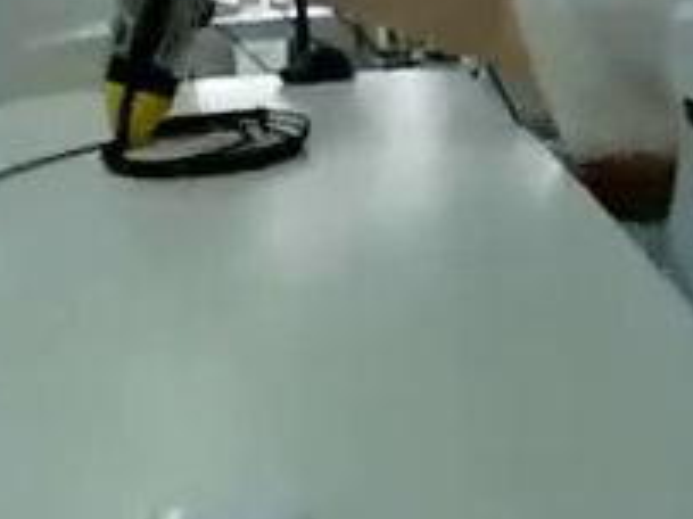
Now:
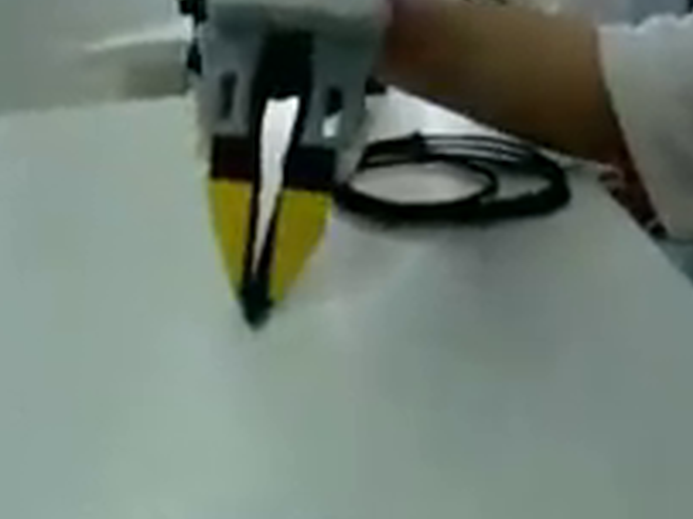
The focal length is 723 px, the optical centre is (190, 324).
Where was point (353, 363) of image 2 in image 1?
[327, 336]
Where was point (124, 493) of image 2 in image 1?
[107, 462]
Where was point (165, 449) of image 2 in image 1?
[145, 419]
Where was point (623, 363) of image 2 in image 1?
[591, 333]
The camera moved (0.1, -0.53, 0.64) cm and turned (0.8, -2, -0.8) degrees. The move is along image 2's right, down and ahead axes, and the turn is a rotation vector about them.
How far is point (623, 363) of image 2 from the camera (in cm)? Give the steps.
Same point in image 1: (591, 333)
Lens distortion: too large to triangulate
Depth ≈ 21.9 cm
